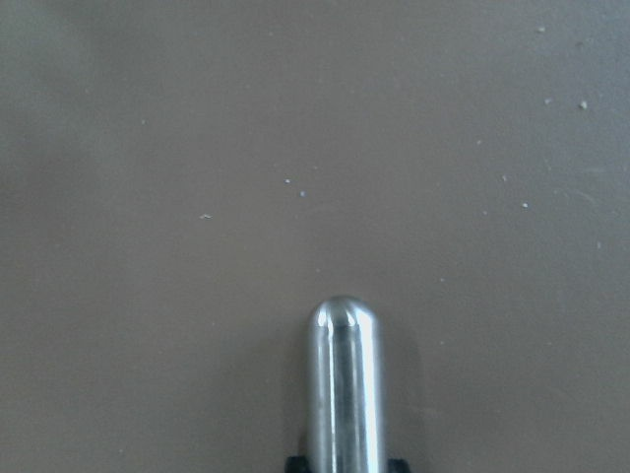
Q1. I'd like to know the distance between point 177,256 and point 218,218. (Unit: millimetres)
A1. approx. 19mm

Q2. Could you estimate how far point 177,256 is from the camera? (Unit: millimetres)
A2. approx. 160mm

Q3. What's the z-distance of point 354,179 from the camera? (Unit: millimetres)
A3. approx. 160mm

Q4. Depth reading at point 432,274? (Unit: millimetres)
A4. approx. 156mm

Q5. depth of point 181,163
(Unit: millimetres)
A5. approx. 163mm

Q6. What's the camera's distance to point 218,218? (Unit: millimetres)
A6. approx. 161mm

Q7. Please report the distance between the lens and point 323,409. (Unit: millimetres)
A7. approx. 145mm

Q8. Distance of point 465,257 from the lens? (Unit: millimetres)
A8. approx. 156mm

